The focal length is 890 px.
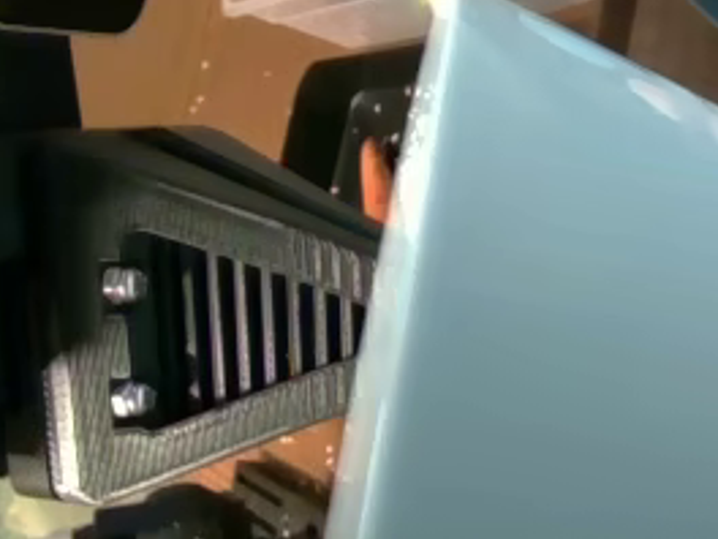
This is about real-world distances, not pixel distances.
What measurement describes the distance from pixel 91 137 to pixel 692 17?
0.320 meters

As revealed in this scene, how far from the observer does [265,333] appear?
168 millimetres

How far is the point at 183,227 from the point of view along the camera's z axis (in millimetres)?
163

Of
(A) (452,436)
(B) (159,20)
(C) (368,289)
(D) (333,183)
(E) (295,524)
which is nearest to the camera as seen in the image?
(A) (452,436)

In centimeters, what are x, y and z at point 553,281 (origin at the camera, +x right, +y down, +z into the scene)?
(1.5, 0.1, 6.8)

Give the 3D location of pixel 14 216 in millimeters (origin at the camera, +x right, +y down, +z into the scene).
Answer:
(-56, -9, 163)

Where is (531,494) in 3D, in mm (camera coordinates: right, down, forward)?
(13, 17, 65)

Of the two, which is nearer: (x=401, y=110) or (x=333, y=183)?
(x=401, y=110)

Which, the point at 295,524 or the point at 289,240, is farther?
the point at 295,524

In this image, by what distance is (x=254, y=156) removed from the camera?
19.3 cm

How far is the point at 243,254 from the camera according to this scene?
164mm

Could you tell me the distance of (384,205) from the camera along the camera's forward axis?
57.3cm

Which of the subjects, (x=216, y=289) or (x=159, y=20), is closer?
(x=216, y=289)

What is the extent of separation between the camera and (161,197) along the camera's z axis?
16.2cm

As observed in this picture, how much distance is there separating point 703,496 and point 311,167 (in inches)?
24.50

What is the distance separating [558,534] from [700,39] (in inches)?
14.96

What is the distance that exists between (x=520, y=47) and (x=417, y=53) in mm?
532

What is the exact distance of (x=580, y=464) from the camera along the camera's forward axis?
0.215 feet

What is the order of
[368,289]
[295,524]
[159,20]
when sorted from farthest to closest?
[159,20] → [295,524] → [368,289]

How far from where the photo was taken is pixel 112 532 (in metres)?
0.438

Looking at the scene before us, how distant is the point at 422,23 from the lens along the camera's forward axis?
23.23 inches

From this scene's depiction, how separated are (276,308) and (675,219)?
10.4 centimetres
